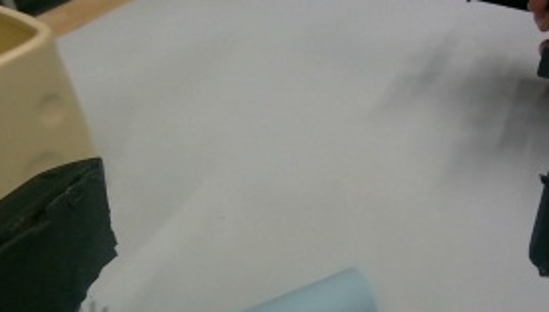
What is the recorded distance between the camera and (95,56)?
402mm

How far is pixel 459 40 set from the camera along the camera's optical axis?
43.0 centimetres

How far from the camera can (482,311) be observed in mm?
224

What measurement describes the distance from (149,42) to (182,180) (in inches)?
7.62

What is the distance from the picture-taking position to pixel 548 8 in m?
0.317

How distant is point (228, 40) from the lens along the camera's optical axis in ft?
1.396

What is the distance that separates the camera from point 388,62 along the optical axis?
1.311ft

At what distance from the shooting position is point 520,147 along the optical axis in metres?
0.316

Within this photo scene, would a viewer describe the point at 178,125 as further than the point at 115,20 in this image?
No

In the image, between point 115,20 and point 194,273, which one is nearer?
point 194,273

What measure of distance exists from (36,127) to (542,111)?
363mm

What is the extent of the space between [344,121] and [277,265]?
139mm

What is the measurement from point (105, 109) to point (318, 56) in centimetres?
19.6

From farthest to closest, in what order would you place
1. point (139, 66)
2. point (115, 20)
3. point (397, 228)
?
1. point (115, 20)
2. point (139, 66)
3. point (397, 228)

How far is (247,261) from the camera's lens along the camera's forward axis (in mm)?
245

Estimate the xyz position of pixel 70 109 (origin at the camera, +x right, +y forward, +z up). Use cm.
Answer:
(-10.8, 22.6, 2.4)

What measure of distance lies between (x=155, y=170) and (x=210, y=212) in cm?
5.5

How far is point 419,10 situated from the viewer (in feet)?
1.558

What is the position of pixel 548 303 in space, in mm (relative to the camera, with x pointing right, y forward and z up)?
(148, 227, -80)

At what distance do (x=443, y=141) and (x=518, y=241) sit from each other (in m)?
0.093

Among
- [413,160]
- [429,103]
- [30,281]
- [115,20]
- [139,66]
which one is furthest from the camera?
[115,20]

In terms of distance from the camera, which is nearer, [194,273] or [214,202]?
[194,273]

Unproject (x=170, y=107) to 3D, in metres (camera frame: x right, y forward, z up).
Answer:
(-0.084, 0.348, 0.039)
